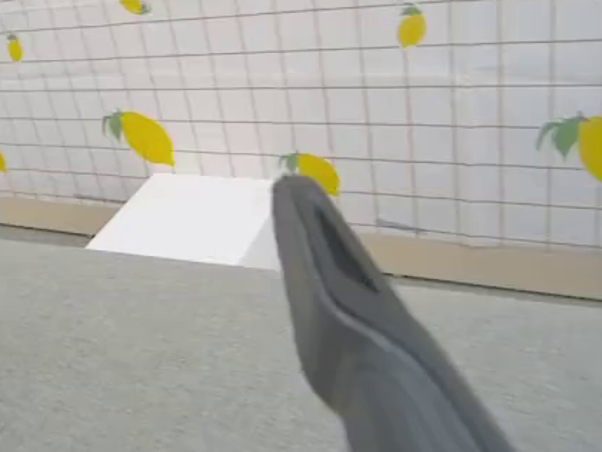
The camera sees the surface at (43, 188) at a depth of 1.19 m.
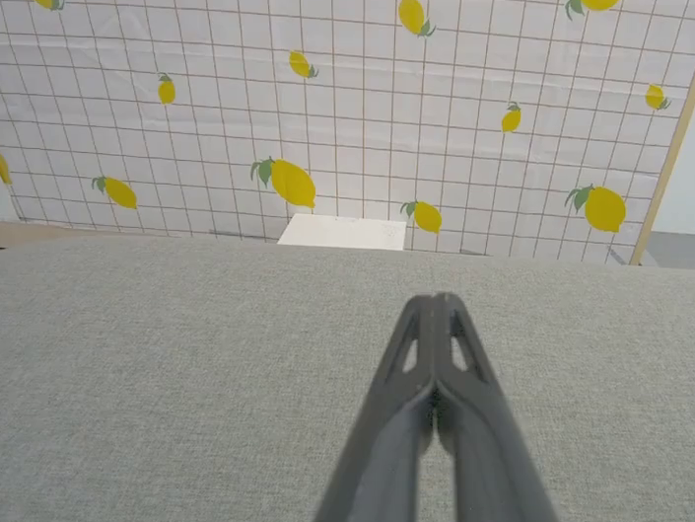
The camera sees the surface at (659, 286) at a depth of 0.37 m.
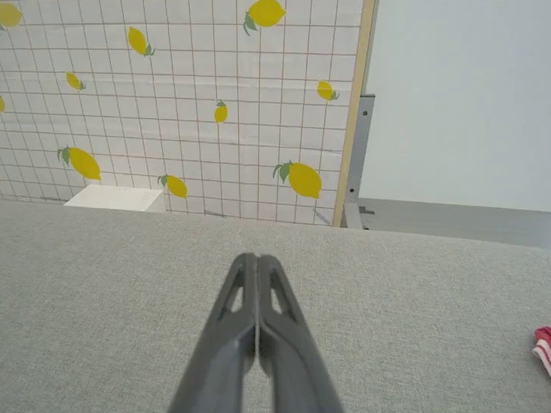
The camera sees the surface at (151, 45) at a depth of 0.82 m.
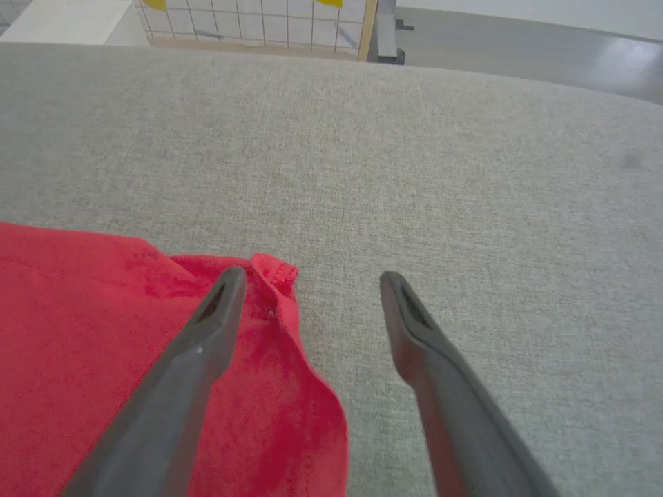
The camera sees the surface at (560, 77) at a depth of 0.92 m.
